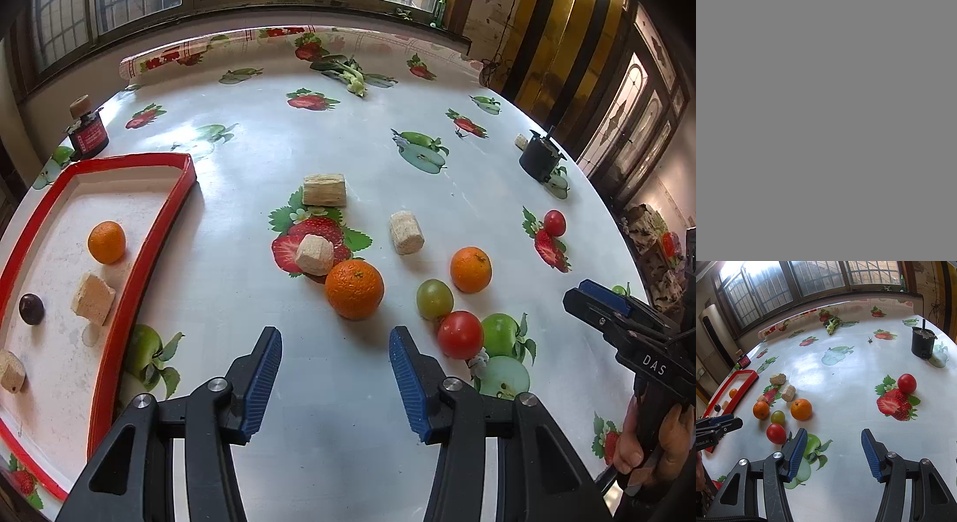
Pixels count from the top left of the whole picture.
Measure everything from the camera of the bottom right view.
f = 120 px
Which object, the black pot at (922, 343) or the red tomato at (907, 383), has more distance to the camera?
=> the black pot
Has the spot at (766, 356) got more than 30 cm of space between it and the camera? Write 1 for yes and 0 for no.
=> 1
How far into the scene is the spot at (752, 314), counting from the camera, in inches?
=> The spot at (752, 314) sits about 60 in away.
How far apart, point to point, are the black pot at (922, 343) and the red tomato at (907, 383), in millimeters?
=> Approximately 132 mm.
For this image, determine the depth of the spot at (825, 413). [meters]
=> Somewhere near 0.20 m.
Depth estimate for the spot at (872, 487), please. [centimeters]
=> Around 10 cm.
